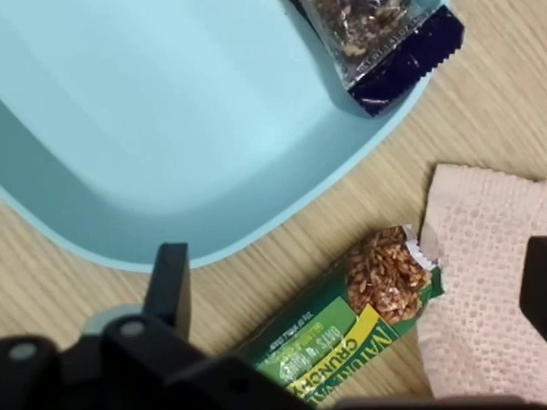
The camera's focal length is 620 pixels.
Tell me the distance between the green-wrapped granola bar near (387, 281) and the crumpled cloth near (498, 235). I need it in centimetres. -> The distance is about 6.2cm.
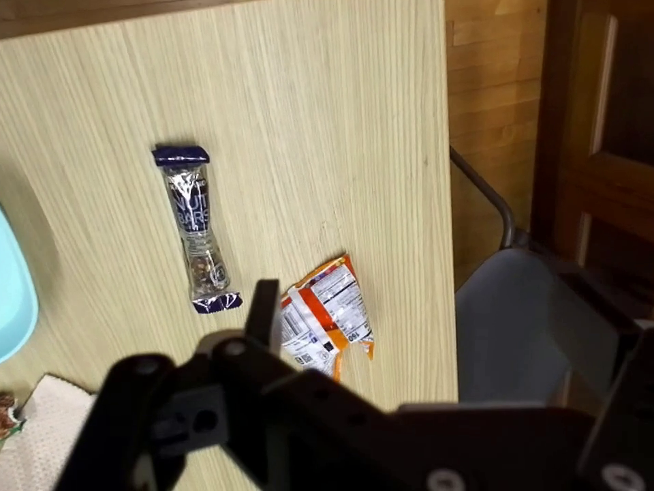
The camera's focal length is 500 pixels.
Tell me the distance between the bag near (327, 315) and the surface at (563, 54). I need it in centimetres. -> The distance is about 112.0cm.
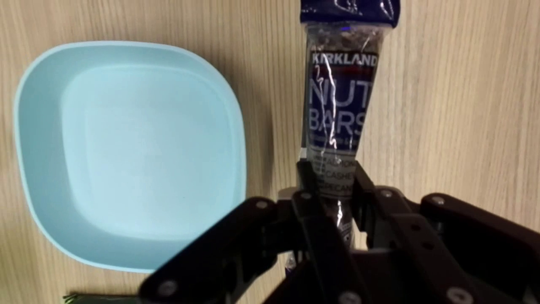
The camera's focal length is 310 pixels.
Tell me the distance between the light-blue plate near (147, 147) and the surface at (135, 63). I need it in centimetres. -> The distance is about 7.2cm.
